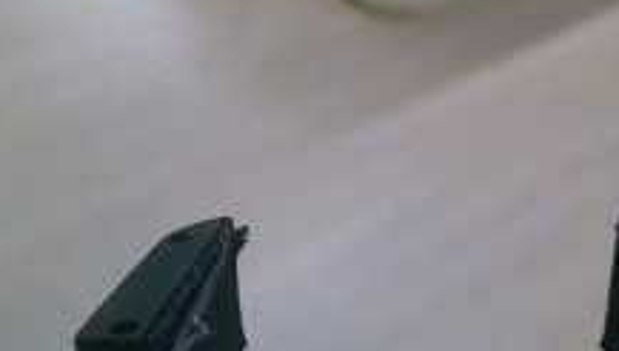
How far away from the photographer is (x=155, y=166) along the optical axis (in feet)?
0.568

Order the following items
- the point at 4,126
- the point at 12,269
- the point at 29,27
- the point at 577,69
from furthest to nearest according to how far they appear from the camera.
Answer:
the point at 577,69, the point at 29,27, the point at 4,126, the point at 12,269

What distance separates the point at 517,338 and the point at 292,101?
0.313 feet

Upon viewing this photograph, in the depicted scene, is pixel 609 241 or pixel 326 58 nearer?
pixel 609 241

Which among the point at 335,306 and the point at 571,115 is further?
the point at 571,115

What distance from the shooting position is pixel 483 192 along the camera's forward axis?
0.183m

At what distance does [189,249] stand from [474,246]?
104mm

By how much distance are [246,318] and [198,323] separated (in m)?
0.073

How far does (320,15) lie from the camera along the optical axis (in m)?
0.214

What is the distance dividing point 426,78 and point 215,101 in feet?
0.228

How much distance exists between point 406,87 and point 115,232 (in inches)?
3.94

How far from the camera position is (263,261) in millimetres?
162

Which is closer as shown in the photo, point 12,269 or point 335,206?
point 12,269

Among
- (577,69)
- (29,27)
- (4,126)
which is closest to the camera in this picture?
(4,126)

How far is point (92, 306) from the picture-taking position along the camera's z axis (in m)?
0.150

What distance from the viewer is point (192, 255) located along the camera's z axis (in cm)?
8.8

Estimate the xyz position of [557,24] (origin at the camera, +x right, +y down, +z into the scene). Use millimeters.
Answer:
(94, -57, 231)

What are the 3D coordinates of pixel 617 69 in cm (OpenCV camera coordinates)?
(11.4, -3.9, 22.2)

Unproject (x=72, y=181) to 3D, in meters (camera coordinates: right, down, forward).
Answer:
(-0.061, 0.002, 0.167)

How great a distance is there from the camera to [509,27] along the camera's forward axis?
8.90 inches

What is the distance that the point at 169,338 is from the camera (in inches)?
2.92

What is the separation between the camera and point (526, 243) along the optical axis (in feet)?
0.574
